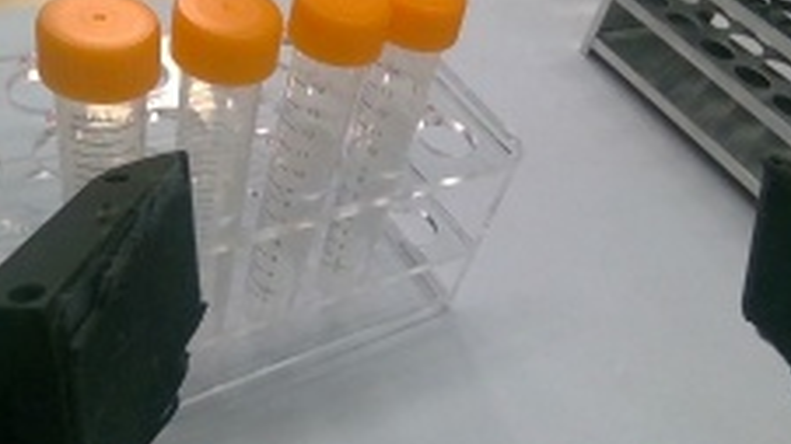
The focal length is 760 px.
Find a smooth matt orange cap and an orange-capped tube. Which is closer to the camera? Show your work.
Smooth matt orange cap: at (341, 8), depth ≈ 15.5 cm
Orange-capped tube: at (99, 36), depth ≈ 12.8 cm
Comparison: 12.8 < 15.5
Answer: orange-capped tube
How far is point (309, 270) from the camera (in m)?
0.213
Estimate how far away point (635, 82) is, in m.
0.394
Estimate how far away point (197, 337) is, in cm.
20.5
